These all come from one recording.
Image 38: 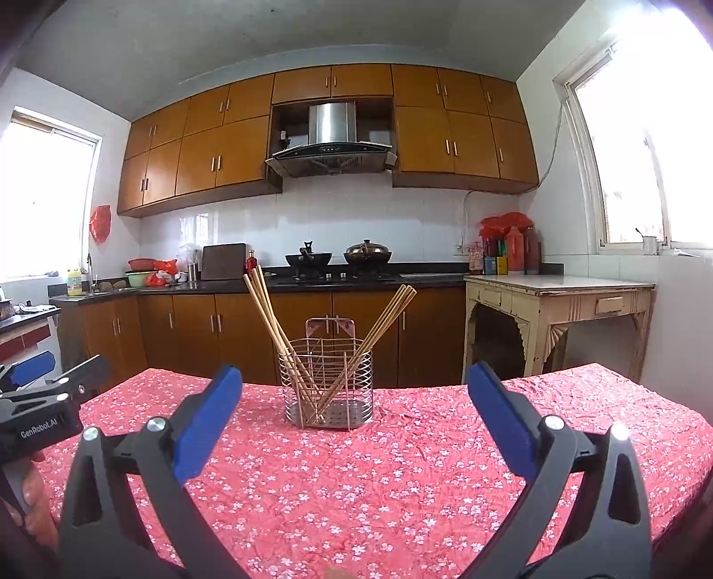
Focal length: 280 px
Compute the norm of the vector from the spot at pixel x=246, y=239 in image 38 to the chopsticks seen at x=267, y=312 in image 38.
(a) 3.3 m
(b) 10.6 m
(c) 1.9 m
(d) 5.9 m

(c) 1.9 m

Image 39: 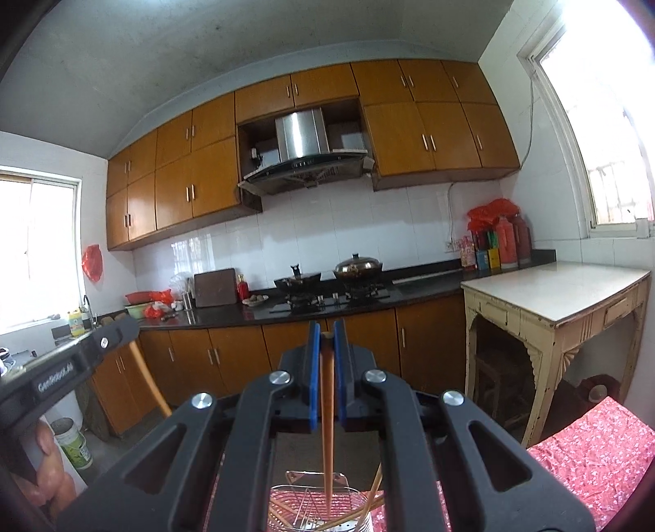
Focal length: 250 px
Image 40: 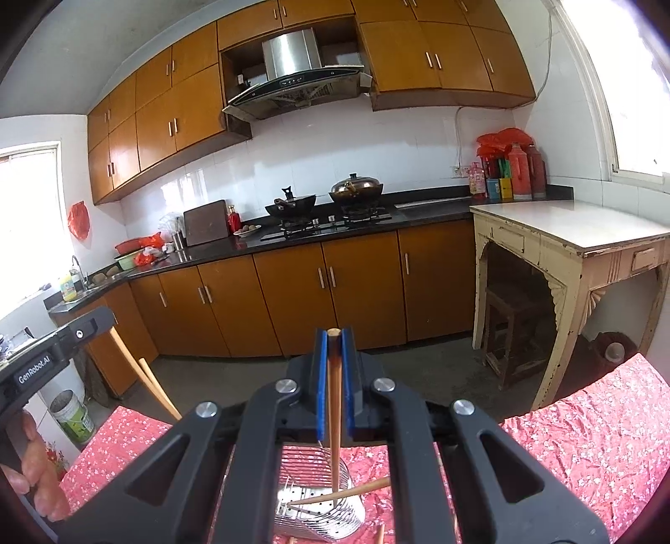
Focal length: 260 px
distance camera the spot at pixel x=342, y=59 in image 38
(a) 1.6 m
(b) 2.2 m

(a) 1.6 m

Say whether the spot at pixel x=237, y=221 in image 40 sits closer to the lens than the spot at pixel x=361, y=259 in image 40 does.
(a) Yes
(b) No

(b) No

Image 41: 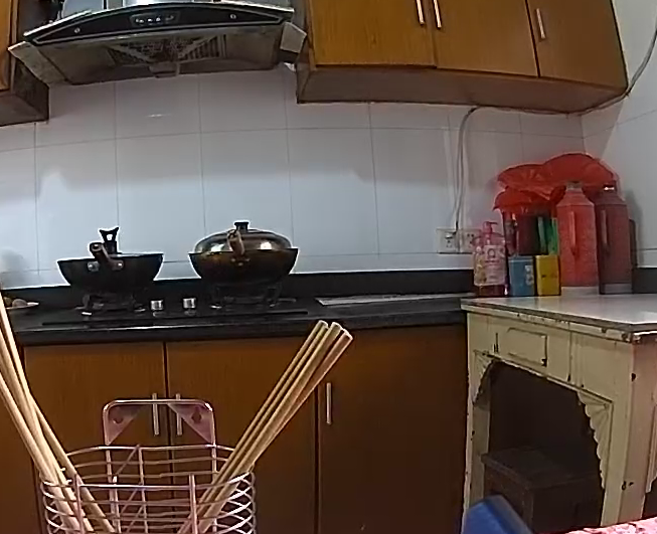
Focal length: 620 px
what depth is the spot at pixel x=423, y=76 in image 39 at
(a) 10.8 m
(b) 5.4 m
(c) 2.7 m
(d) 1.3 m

(d) 1.3 m

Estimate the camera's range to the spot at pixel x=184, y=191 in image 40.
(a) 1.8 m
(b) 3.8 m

(a) 1.8 m

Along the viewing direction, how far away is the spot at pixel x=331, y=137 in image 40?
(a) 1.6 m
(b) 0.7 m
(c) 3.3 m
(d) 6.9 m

(a) 1.6 m

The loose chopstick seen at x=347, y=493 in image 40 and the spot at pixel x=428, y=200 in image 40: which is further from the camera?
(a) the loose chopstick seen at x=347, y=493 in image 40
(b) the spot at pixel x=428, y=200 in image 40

(b) the spot at pixel x=428, y=200 in image 40

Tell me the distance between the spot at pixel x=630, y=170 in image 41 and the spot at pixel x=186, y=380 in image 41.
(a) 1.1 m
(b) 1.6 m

(b) 1.6 m

